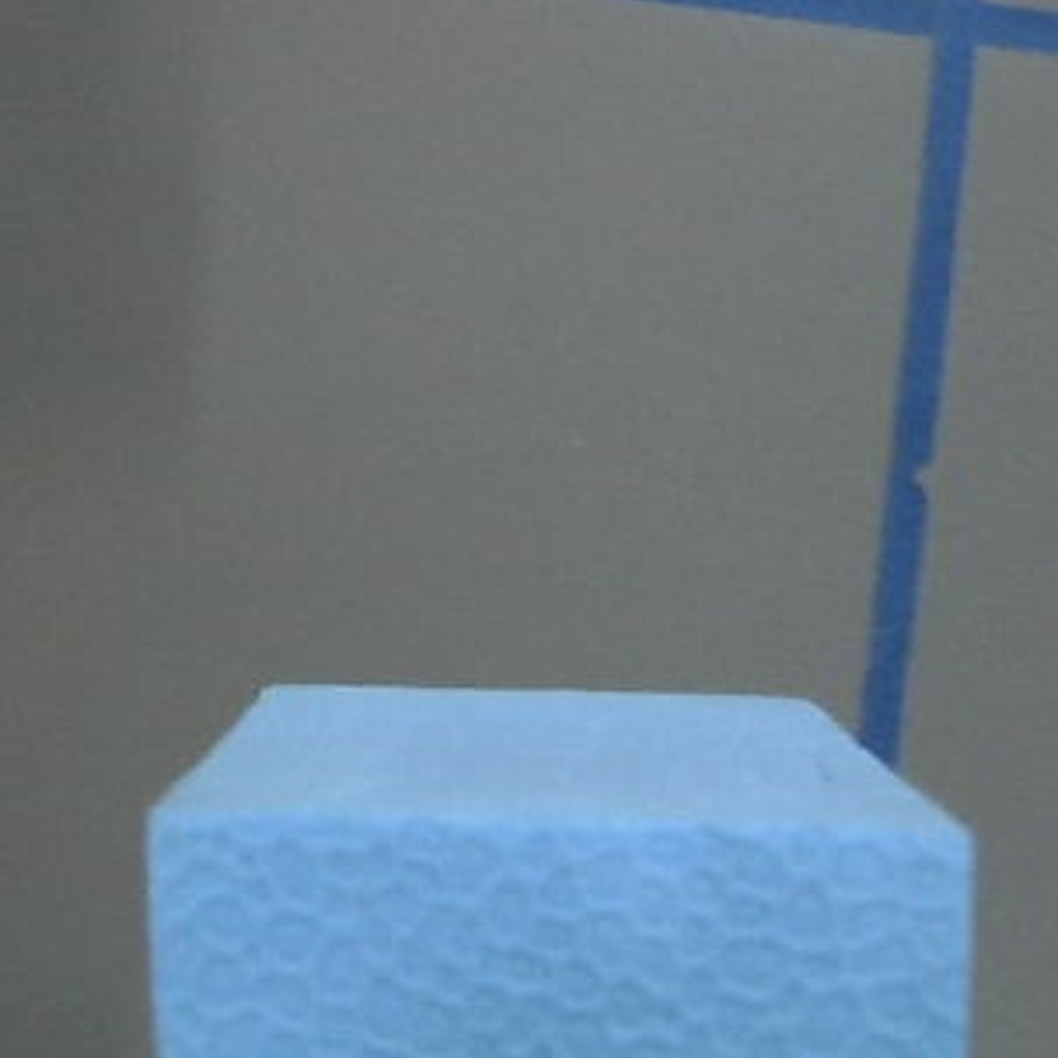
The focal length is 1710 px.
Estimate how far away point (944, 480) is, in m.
0.379
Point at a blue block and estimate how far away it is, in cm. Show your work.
Pixel: (438, 906)
Edge pixels: (151, 902), (968, 902)
Apparent span = 968 - 151 = 817 px
Physical span ≈ 6.2 cm
Distance = focal length × physical span / apparent span = 1710 × 6.2 / 817 = 13.0 cm
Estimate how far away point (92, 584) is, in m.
0.358
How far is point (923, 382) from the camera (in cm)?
38.0
